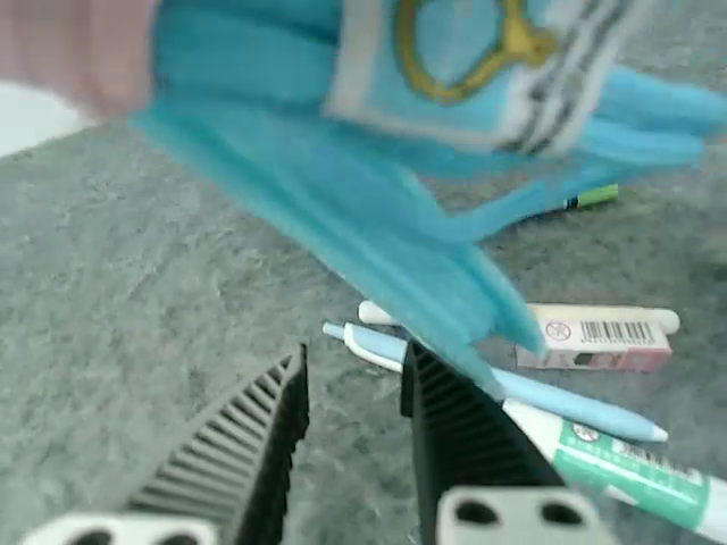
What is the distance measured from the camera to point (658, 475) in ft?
0.60

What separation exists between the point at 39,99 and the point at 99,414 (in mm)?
260

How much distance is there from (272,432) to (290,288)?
6.74 inches

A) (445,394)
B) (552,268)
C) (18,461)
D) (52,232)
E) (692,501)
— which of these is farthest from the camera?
(52,232)

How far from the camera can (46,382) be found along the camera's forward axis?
236mm

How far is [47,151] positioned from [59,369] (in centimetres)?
20.8

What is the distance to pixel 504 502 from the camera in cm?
7.7

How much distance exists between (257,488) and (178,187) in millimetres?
283

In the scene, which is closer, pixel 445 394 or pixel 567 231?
pixel 445 394

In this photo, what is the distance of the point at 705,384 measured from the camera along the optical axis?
0.21 m

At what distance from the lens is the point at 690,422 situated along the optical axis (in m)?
0.20

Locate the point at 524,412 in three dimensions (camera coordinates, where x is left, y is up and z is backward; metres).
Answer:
(-0.065, -0.055, -0.204)

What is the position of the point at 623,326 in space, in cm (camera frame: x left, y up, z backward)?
(-10.8, -2.2, -21.2)

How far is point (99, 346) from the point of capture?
0.25m

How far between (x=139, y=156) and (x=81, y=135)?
0.209ft

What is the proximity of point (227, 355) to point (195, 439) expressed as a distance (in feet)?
0.49

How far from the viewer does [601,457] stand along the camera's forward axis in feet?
0.62

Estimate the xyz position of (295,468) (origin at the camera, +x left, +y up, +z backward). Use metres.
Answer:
(0.026, -0.076, -0.199)

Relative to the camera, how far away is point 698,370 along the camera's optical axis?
0.21 m

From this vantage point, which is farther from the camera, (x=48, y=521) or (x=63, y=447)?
(x=63, y=447)

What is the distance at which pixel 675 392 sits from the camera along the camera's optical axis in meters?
0.21

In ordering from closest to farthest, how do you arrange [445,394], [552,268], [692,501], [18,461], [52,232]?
[445,394]
[692,501]
[18,461]
[552,268]
[52,232]

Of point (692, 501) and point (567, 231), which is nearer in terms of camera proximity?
point (692, 501)
